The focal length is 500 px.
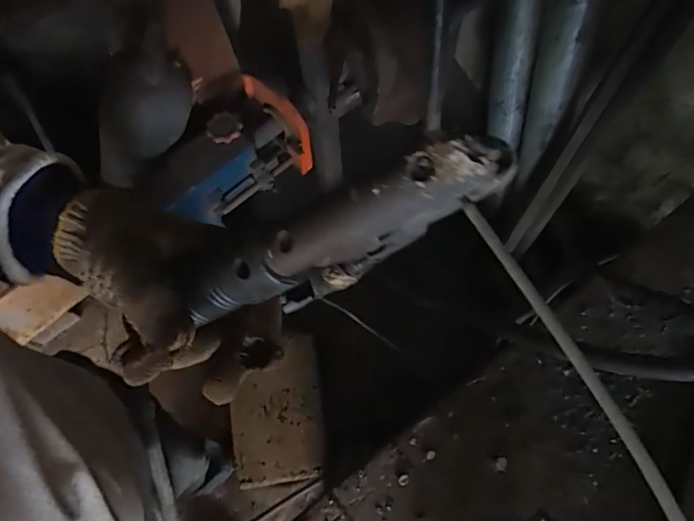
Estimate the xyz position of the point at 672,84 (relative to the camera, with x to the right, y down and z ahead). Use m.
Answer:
(0.521, -0.281, 0.795)

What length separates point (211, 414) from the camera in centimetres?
103.3

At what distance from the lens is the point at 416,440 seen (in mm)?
321

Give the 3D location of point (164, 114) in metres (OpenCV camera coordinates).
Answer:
(-0.331, -0.264, 0.901)

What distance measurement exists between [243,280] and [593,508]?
0.869 ft

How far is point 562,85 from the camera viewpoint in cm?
90.7

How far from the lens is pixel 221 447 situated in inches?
40.89

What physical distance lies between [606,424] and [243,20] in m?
1.099

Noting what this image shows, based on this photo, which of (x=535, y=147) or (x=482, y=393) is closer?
(x=482, y=393)

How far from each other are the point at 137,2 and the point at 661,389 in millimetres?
907

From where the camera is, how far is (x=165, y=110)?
0.892m

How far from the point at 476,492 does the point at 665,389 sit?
14.7 cm

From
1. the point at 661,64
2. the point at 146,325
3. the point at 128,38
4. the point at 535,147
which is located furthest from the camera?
the point at 535,147

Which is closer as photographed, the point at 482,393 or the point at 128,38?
the point at 482,393

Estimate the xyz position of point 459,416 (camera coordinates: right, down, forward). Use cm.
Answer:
(7.4, 10.3, 32.8)

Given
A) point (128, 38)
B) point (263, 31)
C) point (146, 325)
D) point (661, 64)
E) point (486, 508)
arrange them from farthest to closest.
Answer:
point (263, 31), point (128, 38), point (661, 64), point (486, 508), point (146, 325)

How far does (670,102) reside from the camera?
83.4 cm

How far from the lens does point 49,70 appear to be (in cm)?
98.0

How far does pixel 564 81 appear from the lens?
0.902 metres

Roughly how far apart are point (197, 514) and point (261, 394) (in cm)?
25.8

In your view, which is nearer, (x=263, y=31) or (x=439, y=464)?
(x=439, y=464)

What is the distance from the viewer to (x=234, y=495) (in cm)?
115.5

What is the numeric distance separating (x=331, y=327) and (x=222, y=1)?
71.1 cm
